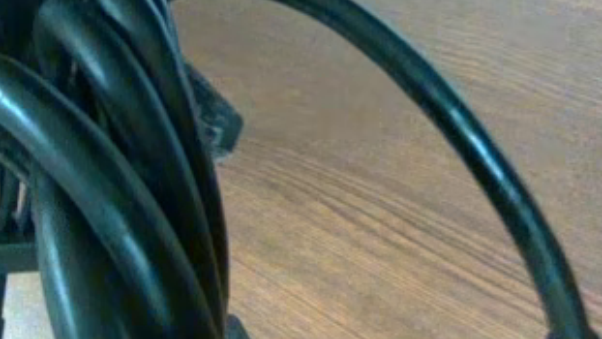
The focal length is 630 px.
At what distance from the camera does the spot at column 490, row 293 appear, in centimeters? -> Somewhere near 44.9 cm.
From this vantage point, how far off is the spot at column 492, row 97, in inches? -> 20.9 in.
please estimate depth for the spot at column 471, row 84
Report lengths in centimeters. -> Depth: 54.1 cm.
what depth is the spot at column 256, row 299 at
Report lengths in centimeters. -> It's roughly 46.7 cm from the lens.
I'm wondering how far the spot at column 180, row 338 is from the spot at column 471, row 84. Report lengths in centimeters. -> About 50.3 cm.
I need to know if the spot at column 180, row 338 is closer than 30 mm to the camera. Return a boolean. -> false
